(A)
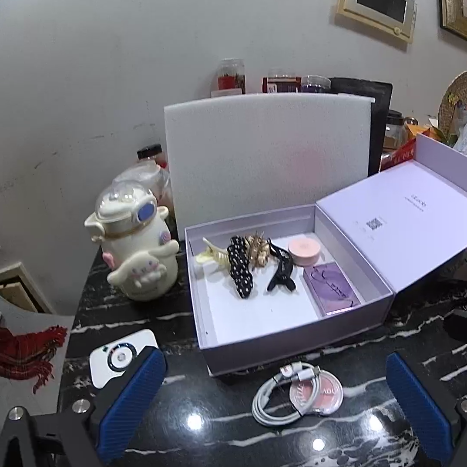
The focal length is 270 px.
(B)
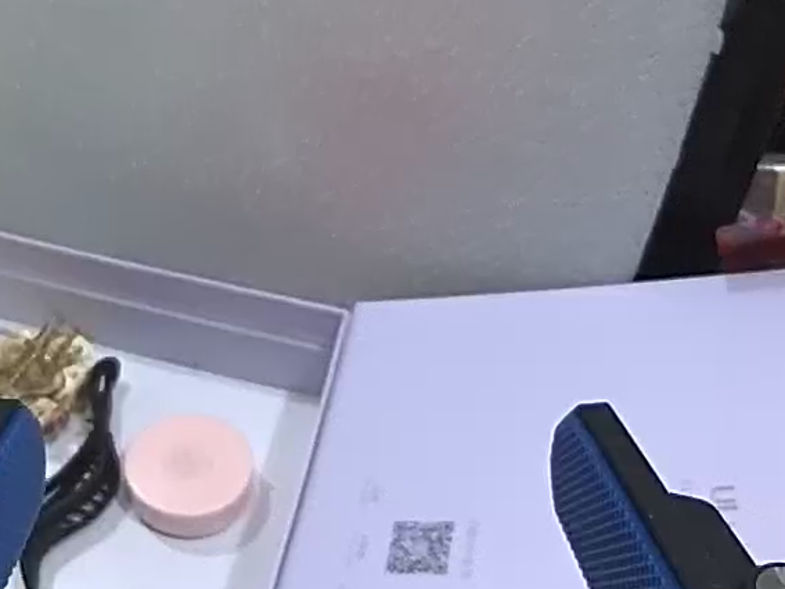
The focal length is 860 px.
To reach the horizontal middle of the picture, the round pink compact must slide right.
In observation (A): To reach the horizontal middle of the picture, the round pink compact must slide left.
